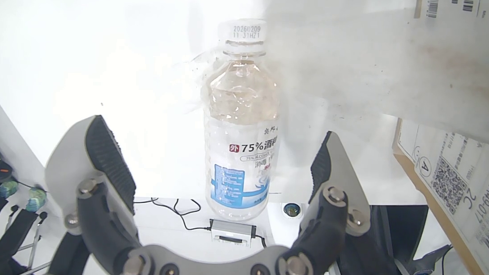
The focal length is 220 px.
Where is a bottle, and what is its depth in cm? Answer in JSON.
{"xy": [241, 99], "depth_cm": 18.2}
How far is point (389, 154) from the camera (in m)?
0.208
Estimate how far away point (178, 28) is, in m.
0.186
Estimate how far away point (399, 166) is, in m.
0.212
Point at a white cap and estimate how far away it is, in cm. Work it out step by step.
Position in the image: (247, 30)
Edges: (222, 30), (266, 30)
Span in pixels = 266 - 222 = 44 px
Real span ~ 3.7 cm
Depth = focal length * real span / span in pixels = 220 * 3.7 / 44 = 18.5 cm
